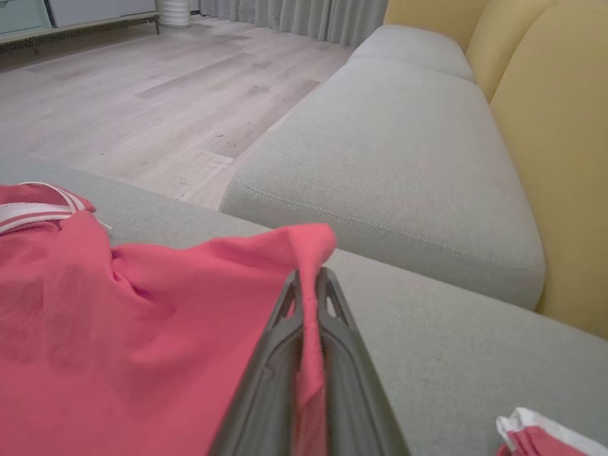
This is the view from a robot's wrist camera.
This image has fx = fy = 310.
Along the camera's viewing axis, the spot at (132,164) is 1.13 meters out.
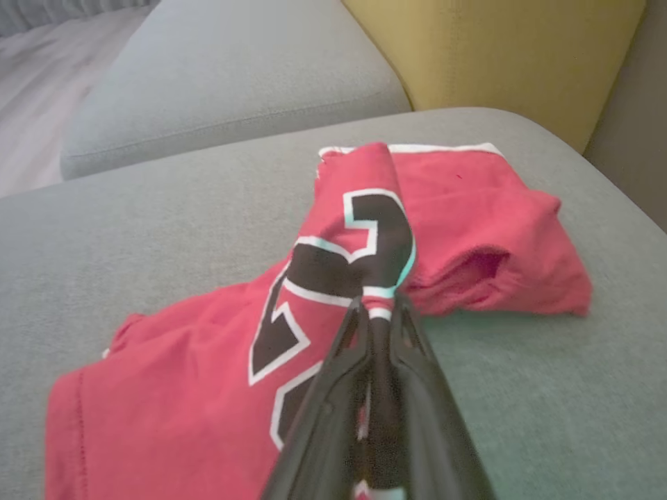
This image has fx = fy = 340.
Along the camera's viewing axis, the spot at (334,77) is 0.54 meters out.
